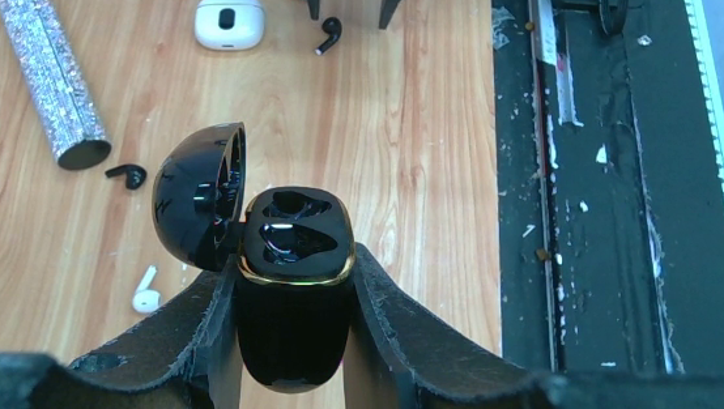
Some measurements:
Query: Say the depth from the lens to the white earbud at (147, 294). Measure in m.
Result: The depth is 0.357 m.
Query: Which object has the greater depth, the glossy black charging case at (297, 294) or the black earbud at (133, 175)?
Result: The black earbud is more distant.
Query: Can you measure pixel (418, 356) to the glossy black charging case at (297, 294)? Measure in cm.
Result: Just about 3.1 cm.
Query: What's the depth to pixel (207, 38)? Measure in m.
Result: Somewhere near 0.415 m.
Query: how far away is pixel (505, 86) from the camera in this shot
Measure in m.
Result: 0.462 m or so.
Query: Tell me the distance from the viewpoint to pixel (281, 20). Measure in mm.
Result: 445 mm from the camera.
